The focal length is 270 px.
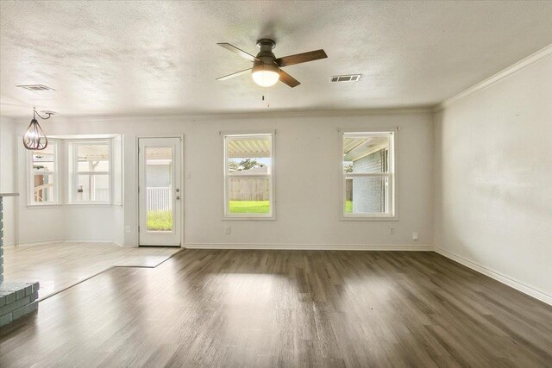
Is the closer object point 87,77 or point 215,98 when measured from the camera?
point 87,77

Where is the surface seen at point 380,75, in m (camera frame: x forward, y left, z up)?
(3.43, -1.32, 1.37)

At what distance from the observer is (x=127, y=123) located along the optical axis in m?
5.45

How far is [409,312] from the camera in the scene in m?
2.60

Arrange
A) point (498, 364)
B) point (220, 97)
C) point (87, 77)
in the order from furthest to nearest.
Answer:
point (220, 97)
point (87, 77)
point (498, 364)

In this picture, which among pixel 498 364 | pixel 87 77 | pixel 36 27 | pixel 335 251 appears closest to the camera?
pixel 498 364

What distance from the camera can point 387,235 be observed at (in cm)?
510

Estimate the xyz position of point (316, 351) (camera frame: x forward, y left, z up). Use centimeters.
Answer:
(199, -30, -122)

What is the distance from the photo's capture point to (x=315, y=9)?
2.10 metres

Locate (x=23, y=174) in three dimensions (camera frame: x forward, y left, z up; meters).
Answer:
(5.61, 5.18, 0.19)

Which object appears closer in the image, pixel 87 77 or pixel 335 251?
pixel 87 77

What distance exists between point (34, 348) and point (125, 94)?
3.30 meters

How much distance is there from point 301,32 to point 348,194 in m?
3.43

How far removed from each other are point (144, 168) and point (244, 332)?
4.27 meters

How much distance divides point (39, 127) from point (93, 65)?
9.85ft

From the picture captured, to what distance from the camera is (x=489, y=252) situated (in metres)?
3.66

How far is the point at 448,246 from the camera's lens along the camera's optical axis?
4.61m

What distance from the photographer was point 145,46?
2670 millimetres

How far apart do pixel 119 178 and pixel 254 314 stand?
4472 millimetres

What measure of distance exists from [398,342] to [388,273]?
5.81 ft

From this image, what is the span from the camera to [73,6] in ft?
6.75

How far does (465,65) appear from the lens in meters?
3.18

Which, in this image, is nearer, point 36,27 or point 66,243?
point 36,27
